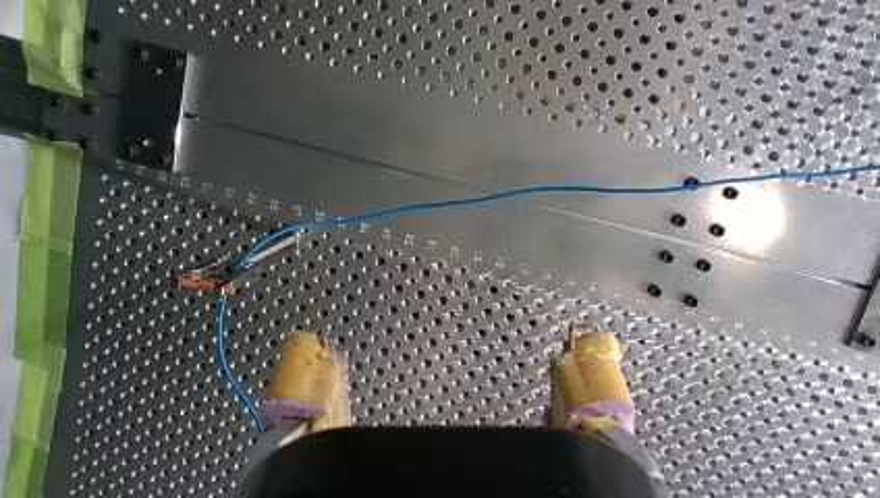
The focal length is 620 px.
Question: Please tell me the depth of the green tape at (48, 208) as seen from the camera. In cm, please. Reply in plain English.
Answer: I'd estimate 55.7 centimeters.

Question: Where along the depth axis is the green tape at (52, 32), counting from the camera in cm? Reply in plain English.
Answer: About 51.7 centimeters.

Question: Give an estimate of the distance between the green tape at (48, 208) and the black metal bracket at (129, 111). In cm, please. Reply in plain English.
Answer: approx 12.2 centimeters

